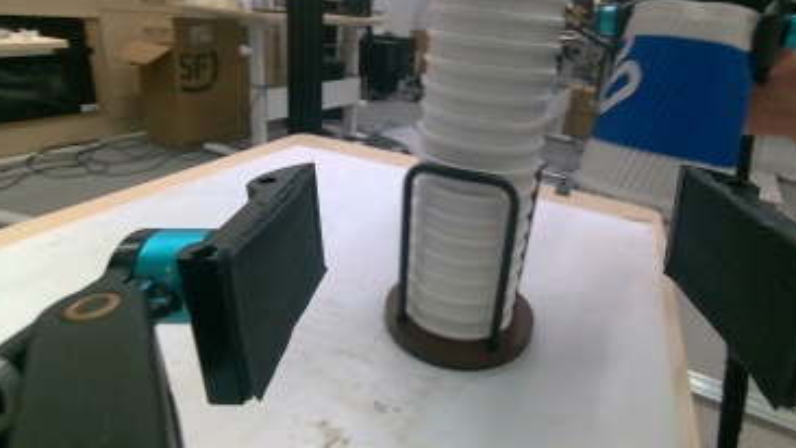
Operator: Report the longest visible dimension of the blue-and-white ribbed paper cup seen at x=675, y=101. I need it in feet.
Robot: 0.3 ft.
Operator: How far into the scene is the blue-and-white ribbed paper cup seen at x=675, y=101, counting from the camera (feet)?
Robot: That's 0.7 ft.
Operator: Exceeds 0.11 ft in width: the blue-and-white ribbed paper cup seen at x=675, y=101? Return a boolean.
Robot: True
